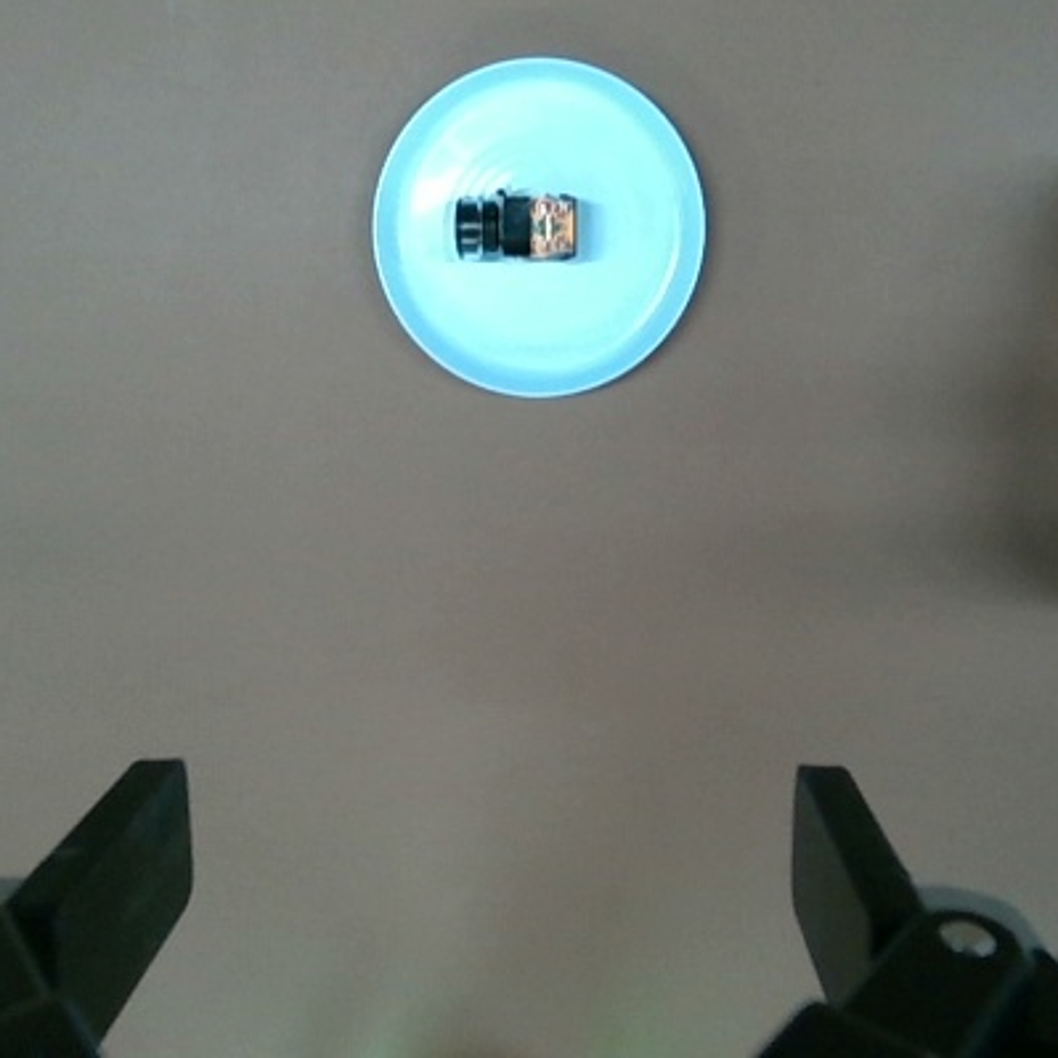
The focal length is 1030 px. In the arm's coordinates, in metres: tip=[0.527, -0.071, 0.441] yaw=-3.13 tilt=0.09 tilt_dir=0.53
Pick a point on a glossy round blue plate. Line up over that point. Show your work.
Glossy round blue plate: at (523, 327)
Where the gripper would land: (597, 438)
Gap right in the picture ≈ -0.040 m
Gap up in the picture ≈ 0.066 m
Picture right, in the arm's axes = (cos(yaw), sin(yaw)) = (cos(-3.13), sin(-3.13)) = (-1.000, -0.012)
Picture up, in the arm's axes = (-sin(yaw), cos(yaw)) = (0.012, -1.000)
Move = gap right · picture right + gap up · picture up = -0.040 · (-1.000, -0.012) + 0.066 · (0.012, -1.000) = (0.041, -0.066) m
New position = tip + move = (0.527, -0.071) + (0.041, -0.066) = (0.568, -0.137) m
Distance to move = √(0.041² + (-0.066)²) = 0.078 m
Lined up to begin with (within 0.02 m)? 0.078 ≥ 0.02, so no
